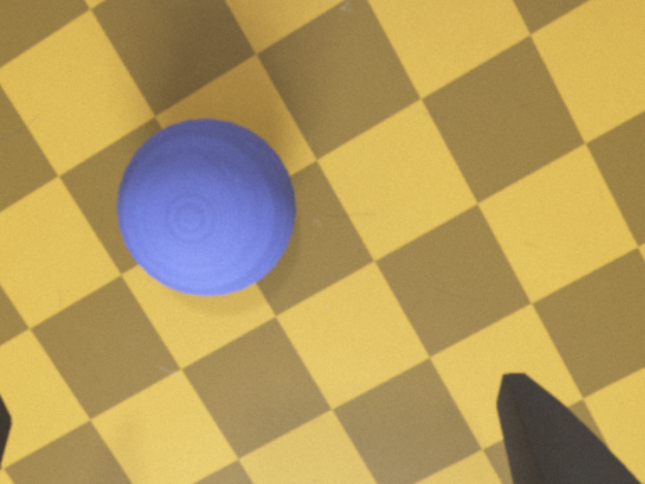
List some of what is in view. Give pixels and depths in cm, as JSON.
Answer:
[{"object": "ball", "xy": [206, 207], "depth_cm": 15.8}]

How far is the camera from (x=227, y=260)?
0.536 feet

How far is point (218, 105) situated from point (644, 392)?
0.142 meters

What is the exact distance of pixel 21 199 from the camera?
202mm

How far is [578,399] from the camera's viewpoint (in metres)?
0.206

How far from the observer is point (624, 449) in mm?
208

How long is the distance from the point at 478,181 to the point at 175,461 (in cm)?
11.8

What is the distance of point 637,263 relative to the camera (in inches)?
7.86

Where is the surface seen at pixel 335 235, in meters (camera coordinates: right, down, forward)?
(0.004, -0.002, 0.201)

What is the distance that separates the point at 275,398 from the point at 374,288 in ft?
0.140

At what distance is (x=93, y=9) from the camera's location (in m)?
0.194

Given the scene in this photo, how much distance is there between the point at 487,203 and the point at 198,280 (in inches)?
3.21

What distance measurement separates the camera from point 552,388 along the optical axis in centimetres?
20.6

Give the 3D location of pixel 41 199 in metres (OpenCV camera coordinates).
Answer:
(-0.078, -0.012, 0.202)

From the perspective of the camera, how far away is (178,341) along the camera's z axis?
0.207 m
